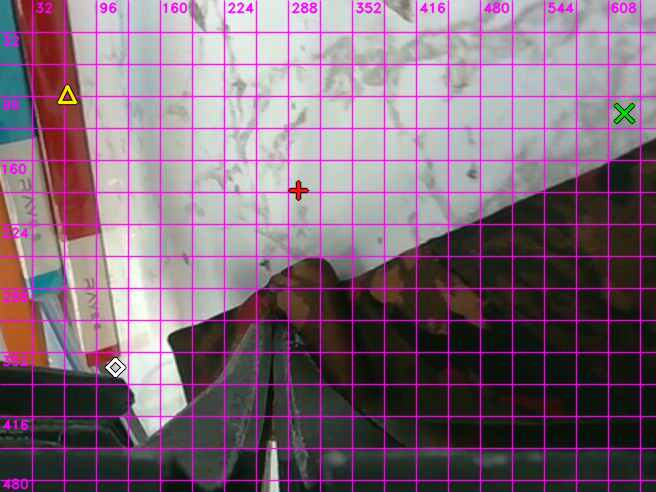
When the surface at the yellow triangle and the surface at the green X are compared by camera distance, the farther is the surface at the yellow triangle.
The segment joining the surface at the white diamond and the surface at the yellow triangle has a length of 0.193 metres.
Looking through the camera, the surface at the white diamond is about 0.401 metres away.
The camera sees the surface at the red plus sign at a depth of 0.153 metres.
